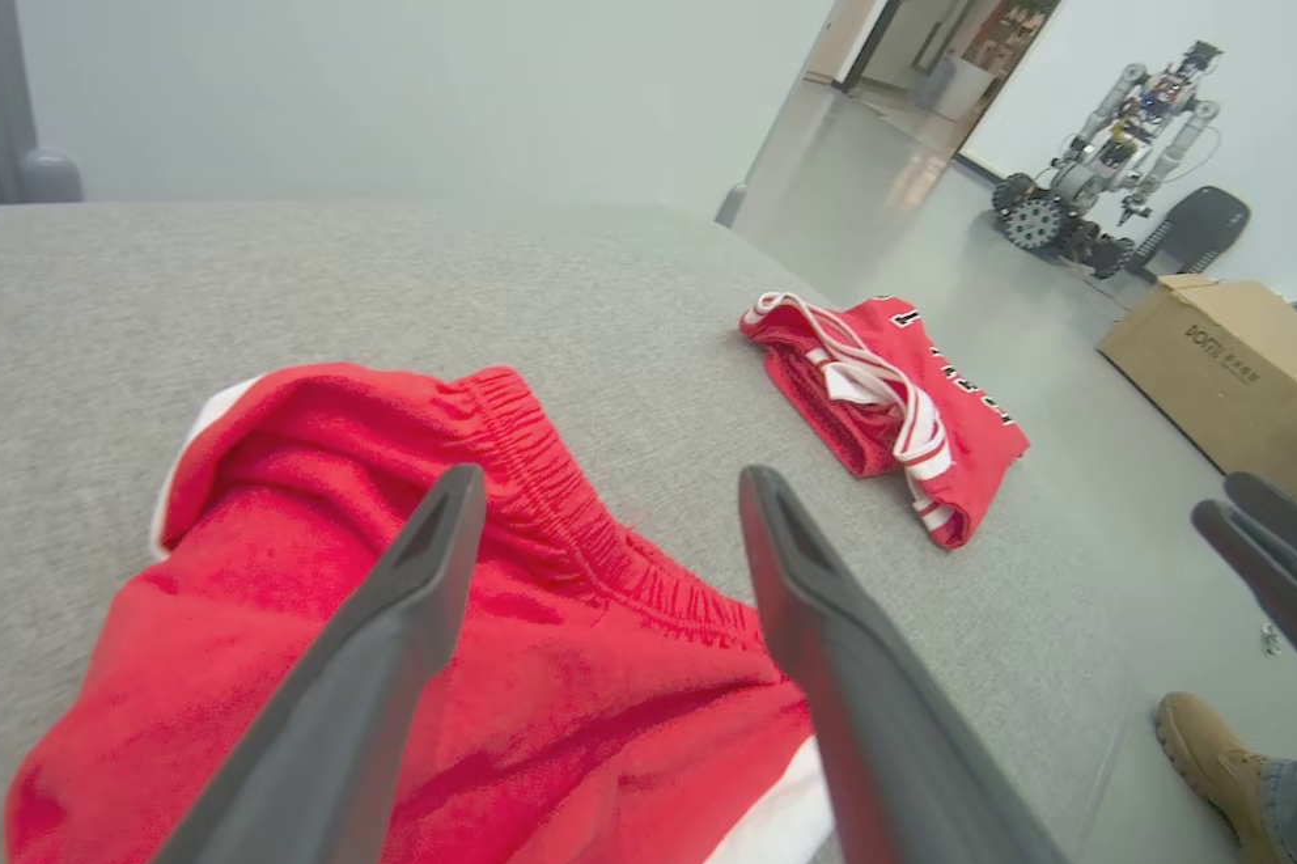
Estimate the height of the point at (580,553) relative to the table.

approx. 0.038m

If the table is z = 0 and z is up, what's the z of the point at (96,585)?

approx. 0.000m

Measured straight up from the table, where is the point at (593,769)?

approx. 0.021m

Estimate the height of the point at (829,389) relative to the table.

approx. 0.017m

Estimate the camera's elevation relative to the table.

approx. 0.173m

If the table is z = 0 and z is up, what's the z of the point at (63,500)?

approx. 0.000m

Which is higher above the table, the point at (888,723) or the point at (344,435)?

the point at (888,723)

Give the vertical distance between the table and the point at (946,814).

approx. 0.124m

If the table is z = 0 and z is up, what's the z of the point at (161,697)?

approx. 0.046m

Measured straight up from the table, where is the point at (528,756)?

approx. 0.029m

